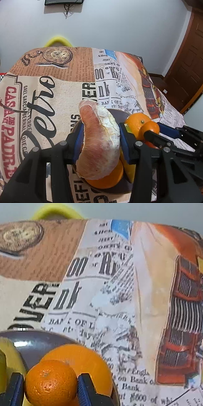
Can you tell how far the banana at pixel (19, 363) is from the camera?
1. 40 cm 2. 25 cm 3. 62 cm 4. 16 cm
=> 4
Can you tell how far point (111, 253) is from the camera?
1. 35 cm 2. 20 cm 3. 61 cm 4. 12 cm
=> 1
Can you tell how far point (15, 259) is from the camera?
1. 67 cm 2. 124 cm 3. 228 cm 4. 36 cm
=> 4
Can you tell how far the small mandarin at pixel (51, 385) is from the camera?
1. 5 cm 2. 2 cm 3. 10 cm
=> 3
